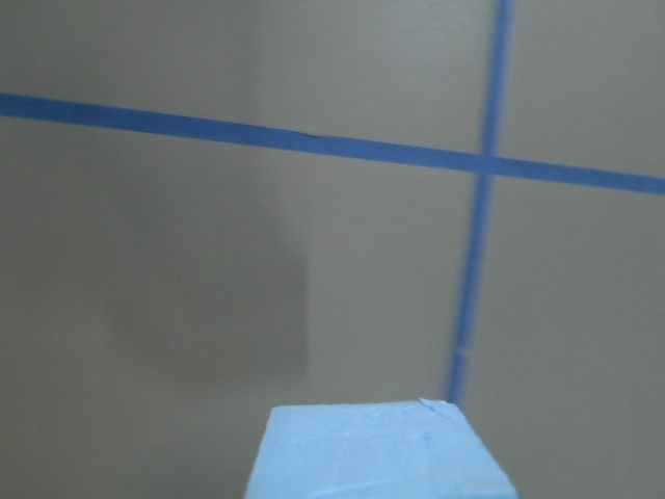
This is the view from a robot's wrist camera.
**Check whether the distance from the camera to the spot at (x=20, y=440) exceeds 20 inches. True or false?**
False

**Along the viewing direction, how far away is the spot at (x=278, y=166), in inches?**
9.6

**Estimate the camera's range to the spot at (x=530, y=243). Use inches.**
10.7

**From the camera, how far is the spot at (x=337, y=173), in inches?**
9.8

